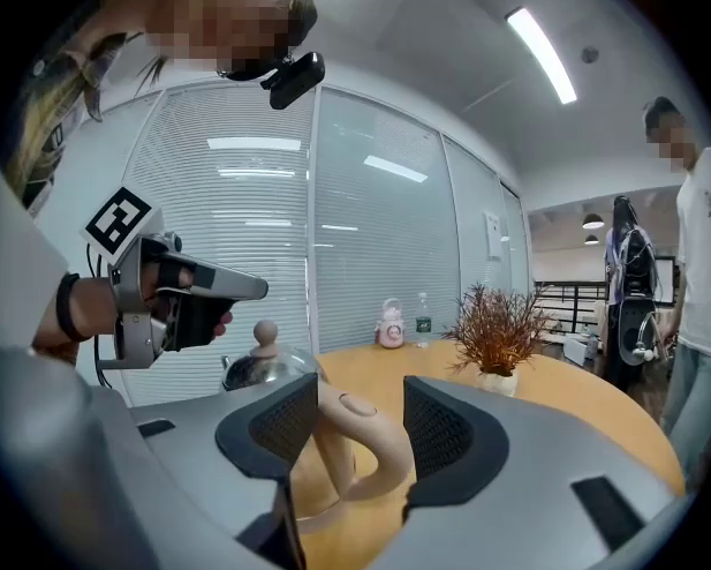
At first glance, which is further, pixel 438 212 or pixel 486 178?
pixel 486 178

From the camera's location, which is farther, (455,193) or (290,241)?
(455,193)

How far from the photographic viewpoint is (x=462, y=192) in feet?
4.111

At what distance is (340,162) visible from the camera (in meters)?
0.841

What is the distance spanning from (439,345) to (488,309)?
464 mm

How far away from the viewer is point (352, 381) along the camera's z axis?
44.2 centimetres

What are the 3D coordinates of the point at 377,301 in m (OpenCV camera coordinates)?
(0.117, 0.090, 0.921)

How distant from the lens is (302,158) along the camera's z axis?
2.490 feet

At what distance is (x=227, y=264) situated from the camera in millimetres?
641

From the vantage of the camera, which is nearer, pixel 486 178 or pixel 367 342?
pixel 367 342

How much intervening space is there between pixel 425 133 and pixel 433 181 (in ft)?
1.647

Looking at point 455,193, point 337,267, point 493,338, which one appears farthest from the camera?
point 455,193

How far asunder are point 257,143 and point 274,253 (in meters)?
0.586

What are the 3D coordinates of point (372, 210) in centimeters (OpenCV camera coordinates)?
(9.4, -40.9, 91.2)

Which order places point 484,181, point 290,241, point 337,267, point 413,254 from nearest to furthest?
point 290,241 < point 337,267 < point 413,254 < point 484,181

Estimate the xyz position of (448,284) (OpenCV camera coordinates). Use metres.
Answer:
(0.662, -0.006, 1.145)

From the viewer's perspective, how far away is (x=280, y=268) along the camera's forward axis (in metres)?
0.734

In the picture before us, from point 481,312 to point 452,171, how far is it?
1.493m

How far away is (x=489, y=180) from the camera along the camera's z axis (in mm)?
1510

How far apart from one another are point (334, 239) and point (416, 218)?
0.564 metres

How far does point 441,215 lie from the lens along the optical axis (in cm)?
113.0

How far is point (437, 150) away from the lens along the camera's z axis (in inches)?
45.59

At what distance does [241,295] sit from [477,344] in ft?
1.243
